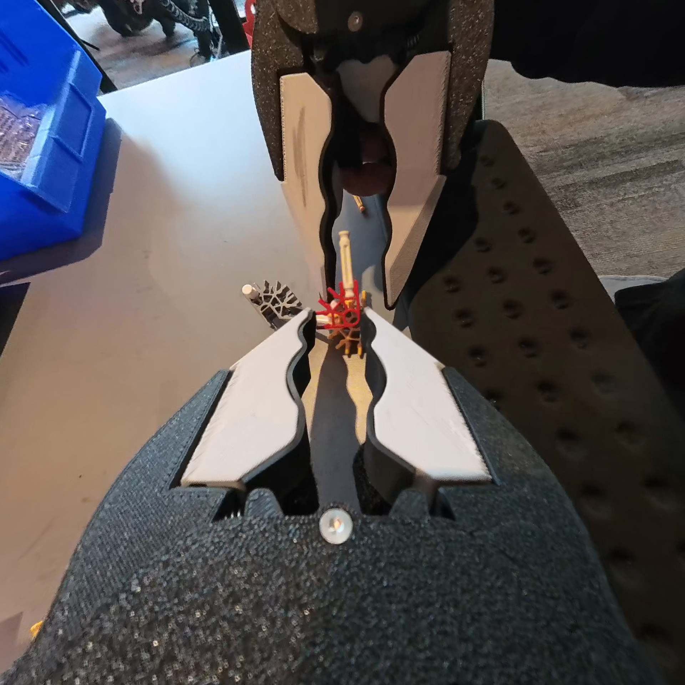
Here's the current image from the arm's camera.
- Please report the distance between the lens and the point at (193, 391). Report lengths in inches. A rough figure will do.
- Around 7 inches.
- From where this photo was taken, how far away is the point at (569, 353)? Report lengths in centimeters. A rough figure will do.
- 14 centimeters from the camera.
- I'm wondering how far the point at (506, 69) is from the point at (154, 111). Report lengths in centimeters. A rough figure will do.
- About 173 centimeters apart.
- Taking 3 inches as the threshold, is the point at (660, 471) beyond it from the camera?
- yes
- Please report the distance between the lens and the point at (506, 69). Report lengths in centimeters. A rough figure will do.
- 133 centimeters, roughly.
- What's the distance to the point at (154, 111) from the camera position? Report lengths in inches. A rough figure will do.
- About 12 inches from the camera.
